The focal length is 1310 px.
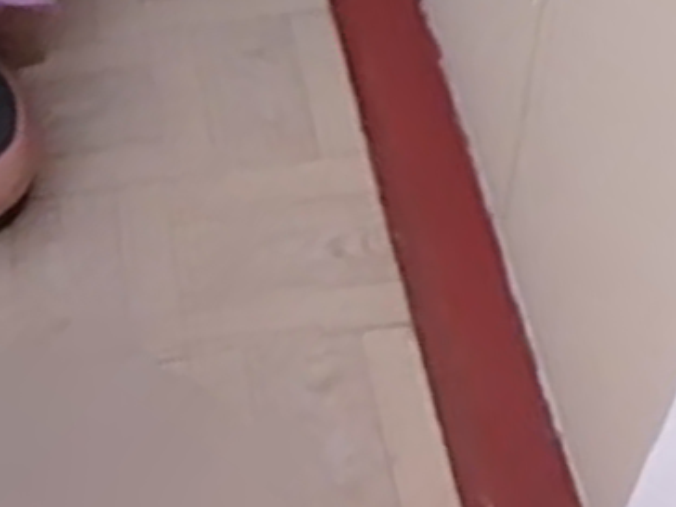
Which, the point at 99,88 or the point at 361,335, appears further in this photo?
the point at 99,88

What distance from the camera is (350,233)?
73.19 inches

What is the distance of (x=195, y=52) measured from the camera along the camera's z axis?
203.4cm

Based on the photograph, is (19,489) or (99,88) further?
(99,88)

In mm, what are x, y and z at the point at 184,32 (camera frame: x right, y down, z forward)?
(-243, -351, 2060)

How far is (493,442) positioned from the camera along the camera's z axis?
1.641 meters

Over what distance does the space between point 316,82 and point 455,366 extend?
1.743ft

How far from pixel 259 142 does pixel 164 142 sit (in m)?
0.142

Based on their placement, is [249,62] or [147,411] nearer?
[147,411]

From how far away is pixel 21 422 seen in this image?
5.730ft

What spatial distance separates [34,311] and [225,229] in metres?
0.292

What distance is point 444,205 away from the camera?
1.835 meters

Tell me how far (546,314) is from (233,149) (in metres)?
0.544

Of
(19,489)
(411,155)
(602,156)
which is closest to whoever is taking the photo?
(602,156)

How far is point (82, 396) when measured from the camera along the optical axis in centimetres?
175.3

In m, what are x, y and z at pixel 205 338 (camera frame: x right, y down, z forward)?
(-0.180, 0.116, 1.774)

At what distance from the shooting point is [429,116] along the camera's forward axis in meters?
1.912

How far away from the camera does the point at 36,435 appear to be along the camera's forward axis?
1.740 meters

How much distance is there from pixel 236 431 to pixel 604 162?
578mm

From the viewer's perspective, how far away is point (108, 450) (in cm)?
171.7

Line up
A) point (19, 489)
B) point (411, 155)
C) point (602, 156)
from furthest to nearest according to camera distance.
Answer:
point (411, 155)
point (19, 489)
point (602, 156)

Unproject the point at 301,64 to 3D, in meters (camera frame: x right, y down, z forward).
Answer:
(-0.056, -0.292, 2.008)

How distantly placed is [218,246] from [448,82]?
0.410 metres
